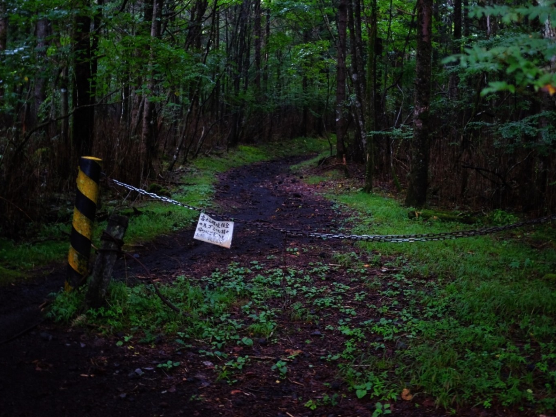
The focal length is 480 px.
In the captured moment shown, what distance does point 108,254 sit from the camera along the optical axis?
14.0 feet

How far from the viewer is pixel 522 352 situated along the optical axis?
4.16m

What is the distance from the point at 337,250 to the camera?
735 centimetres

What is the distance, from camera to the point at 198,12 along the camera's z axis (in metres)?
14.6

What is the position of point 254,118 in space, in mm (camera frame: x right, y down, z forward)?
(-1160, -4486, 23689)

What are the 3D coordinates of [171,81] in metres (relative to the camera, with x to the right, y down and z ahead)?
(-2.03, -2.40, 8.98)

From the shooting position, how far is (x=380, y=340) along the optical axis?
451 centimetres

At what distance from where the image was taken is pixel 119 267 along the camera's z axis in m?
5.94

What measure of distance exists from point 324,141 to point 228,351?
25.0 m

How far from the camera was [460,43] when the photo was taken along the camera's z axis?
12.4 m

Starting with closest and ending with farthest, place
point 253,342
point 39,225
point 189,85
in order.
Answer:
1. point 253,342
2. point 39,225
3. point 189,85

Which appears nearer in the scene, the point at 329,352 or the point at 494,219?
the point at 329,352

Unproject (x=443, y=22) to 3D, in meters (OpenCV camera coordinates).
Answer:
(7.88, -8.84, 22.66)

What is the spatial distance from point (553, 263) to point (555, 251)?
803 millimetres

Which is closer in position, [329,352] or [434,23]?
[329,352]

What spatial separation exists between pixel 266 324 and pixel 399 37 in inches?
603

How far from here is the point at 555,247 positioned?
6.94 m

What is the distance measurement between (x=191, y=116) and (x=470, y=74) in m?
11.1

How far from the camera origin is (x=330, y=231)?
854 centimetres

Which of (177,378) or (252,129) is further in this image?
(252,129)

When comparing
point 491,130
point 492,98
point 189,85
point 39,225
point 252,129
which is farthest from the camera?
point 252,129

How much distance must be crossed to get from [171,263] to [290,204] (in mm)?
5395

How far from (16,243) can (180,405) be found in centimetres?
395
